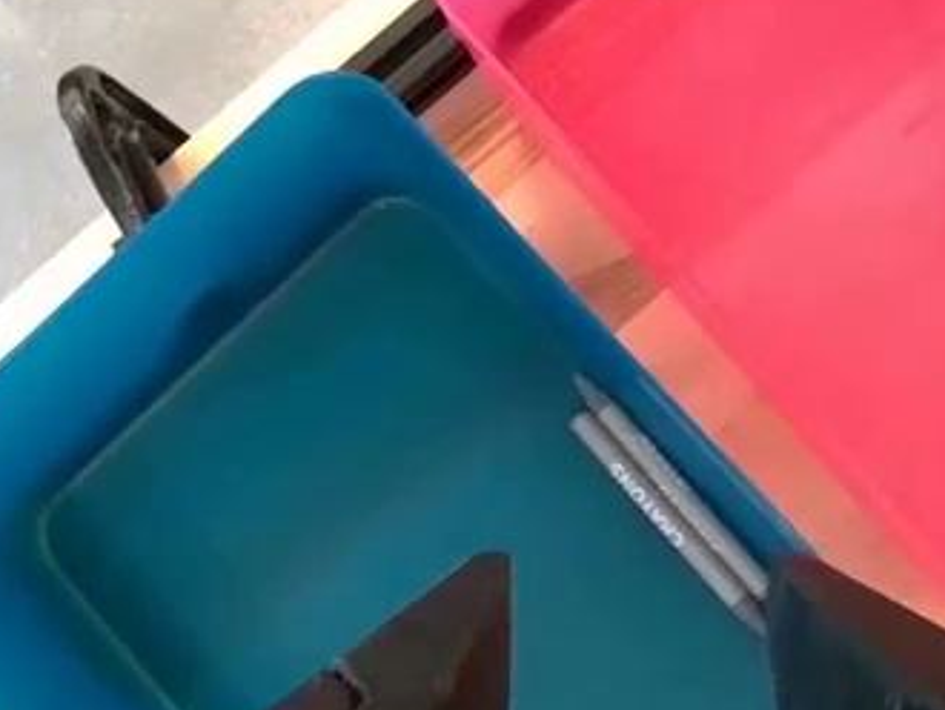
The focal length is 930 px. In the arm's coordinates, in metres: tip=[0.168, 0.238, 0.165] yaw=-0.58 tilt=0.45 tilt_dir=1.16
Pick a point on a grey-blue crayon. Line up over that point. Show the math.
Grey-blue crayon: at (631, 476)
Where the gripper would land: (653, 552)
Gap right in the picture ≈ -0.007 m
Gap up in the picture ≈ 0.023 m
Picture right, in the arm's axes = (cos(yaw), sin(yaw)) = (cos(-0.58), sin(-0.58)) = (0.836, -0.548)
Picture up, in the arm's axes = (-sin(yaw), cos(yaw)) = (0.548, 0.836)
Move = gap right · picture right + gap up · picture up = -0.007 · (0.836, -0.548) + 0.023 · (0.548, 0.836) = (0.007, 0.023) m
Target = tip + move = (0.168, 0.238) + (0.007, 0.023) = (0.175, 0.261) m
Distance to move = √(0.007² + 0.023²) = 0.024 m
Lined up already (within 0.02 m)? 0.024 ≥ 0.02, so no
